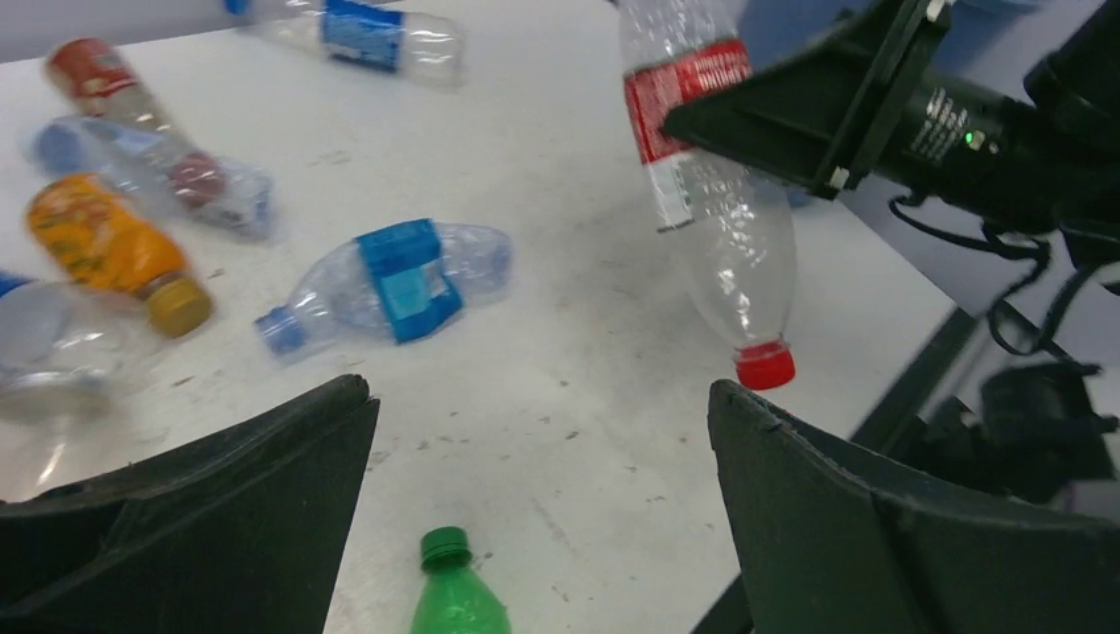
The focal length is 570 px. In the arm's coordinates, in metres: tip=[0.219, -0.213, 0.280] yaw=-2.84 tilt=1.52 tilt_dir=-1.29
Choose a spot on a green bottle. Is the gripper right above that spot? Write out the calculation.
Green bottle: at (460, 608)
Spot straight below the gripper: (431, 580)
Gap right in the image ≈ 0.016 m
Gap up in the image ≈ -0.018 m
Image right, in the arm's axes = (cos(yaw), sin(yaw)) = (cos(-2.84), sin(-2.84)) = (-0.955, -0.297)
Image up, in the arm's axes = (-sin(yaw), cos(yaw)) = (0.297, -0.955)
Move = gap right × image right + gap up × image up = 0.016 × (-0.955, -0.297) + (-0.018) × (0.297, -0.955) = (-0.021, 0.012) m
Target = tip + move = (0.219, -0.213) + (-0.021, 0.012) = (0.198, -0.201) m
Length of the move = √((-0.021)² + 0.012²) = 0.024 m
Lined up (within 0.02 m)? 0.024 ≥ 0.02, so no
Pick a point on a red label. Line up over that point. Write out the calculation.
Red label: at (663, 86)
Spot straight below the gripper: (431, 580)
Gap right in the image ≈ 0.064 m
Gap up in the image ≈ 0.193 m
Image right, in the arm's axes = (cos(yaw), sin(yaw)) = (cos(-2.84), sin(-2.84)) = (-0.955, -0.297)
Image up, in the arm's axes = (-sin(yaw), cos(yaw)) = (0.297, -0.955)
Move = gap right × image right + gap up × image up = 0.064 × (-0.955, -0.297) + 0.193 × (0.297, -0.955) = (-0.004, -0.203) m
Target = tip + move = (0.219, -0.213) + (-0.004, -0.203) = (0.215, -0.416) m
Length of the move = √((-0.004)² + (-0.203)²) = 0.203 m
Lined up before moving (within 0.02 m)? 0.203 ≥ 0.02, so no
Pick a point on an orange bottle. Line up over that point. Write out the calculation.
Orange bottle: at (110, 250)
Spot straight below the gripper: (431, 580)
Gap right in the image ≈ -0.236 m
Gap up in the image ≈ 0.179 m
Image right, in the arm's axes = (cos(yaw), sin(yaw)) = (cos(-2.84), sin(-2.84)) = (-0.955, -0.297)
Image up, in the arm's axes = (-sin(yaw), cos(yaw)) = (0.297, -0.955)
Move = gap right × image right + gap up × image up = -0.236 × (-0.955, -0.297) + 0.179 × (0.297, -0.955) = (0.279, -0.101) m
Target = tip + move = (0.219, -0.213) + (0.279, -0.101) = (0.498, -0.314) m
Length of the move = √(0.279² + (-0.101)²) = 0.297 m
Lined up before moving (within 0.02 m)? 0.297 ≥ 0.02, so no
